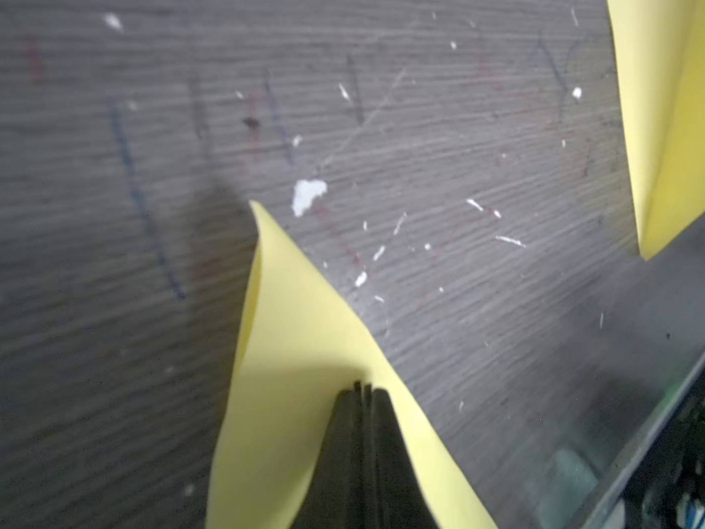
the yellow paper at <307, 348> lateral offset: 11 millimetres to the left.
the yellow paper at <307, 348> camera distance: 86 millimetres.
